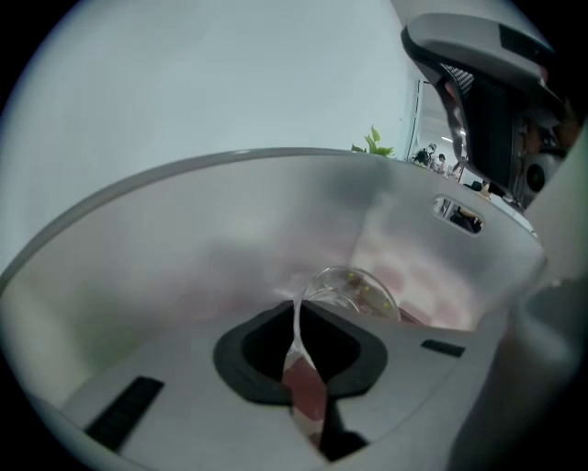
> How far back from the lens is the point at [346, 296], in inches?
Roughly 5.2 in.
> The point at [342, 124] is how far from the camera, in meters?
Roughly 0.444 m.
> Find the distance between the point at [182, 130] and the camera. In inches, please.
Roughly 6.6 in.
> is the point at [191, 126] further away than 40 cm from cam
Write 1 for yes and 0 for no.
0
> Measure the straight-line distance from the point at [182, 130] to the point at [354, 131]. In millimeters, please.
Roughly 645 mm.
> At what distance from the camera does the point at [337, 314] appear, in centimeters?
Roughly 8.0 cm.
